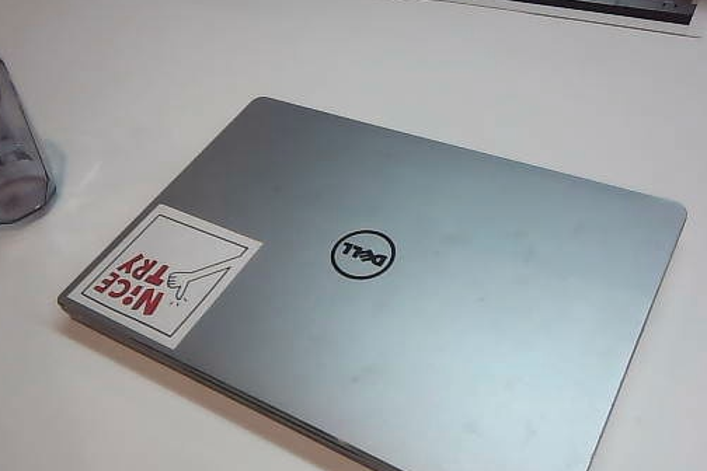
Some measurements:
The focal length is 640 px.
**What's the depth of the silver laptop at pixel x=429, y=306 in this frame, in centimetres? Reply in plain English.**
The camera is separated from the silver laptop at pixel x=429, y=306 by 36.5 centimetres.

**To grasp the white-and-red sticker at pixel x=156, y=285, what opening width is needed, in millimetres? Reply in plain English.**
The physical width of the white-and-red sticker at pixel x=156, y=285 comes out to 89 millimetres.

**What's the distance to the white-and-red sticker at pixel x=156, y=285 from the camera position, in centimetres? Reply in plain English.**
The camera is separated from the white-and-red sticker at pixel x=156, y=285 by 40.2 centimetres.

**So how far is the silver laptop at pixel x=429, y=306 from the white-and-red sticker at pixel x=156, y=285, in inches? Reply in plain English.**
Measured point to point, the silver laptop at pixel x=429, y=306 and the white-and-red sticker at pixel x=156, y=285 are 6.8 inches apart.

